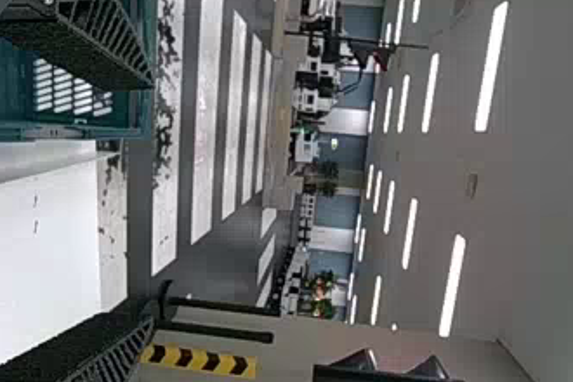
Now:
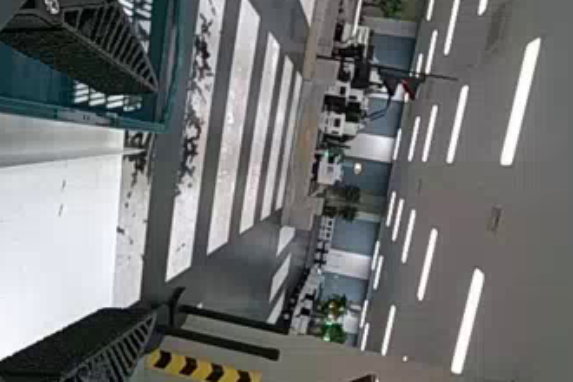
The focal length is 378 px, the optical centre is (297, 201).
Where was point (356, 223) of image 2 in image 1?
[337, 198]
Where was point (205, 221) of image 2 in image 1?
[186, 211]
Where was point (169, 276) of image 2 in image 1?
[155, 271]
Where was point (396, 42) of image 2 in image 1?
[364, 12]
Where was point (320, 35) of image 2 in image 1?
[286, 10]
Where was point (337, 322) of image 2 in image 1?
[326, 297]
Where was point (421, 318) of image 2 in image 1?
[406, 286]
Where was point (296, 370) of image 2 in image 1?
[291, 350]
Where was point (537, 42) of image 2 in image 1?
[504, 5]
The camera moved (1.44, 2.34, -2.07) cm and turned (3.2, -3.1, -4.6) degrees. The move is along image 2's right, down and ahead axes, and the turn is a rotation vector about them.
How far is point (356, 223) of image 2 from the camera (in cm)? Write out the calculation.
In image 1: (337, 198)
Lens distortion: small
With the camera's turn undone = (337, 198) rotated by (-3.2, 3.1, 4.6) degrees = (357, 223)
Shift in x = 357 - 356 = 1 px, too small to triangulate
Estimated depth ≈ 1415.7 cm
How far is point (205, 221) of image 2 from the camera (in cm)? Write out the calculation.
In image 1: (186, 211)
Lens distortion: small
With the camera's turn undone = (186, 211) rotated by (-3.2, 3.1, 4.6) degrees = (206, 224)
Shift in y = 224 - 221 = 3 px, too small to triangulate
Estimated depth ≈ 315.5 cm
